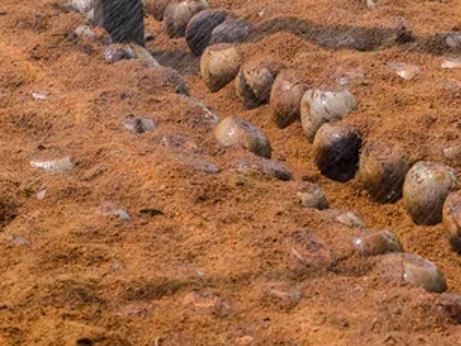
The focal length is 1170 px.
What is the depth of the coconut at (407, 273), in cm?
299.8
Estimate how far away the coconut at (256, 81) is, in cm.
431.6
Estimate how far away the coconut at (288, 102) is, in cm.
416.8
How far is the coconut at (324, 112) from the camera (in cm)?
399.6
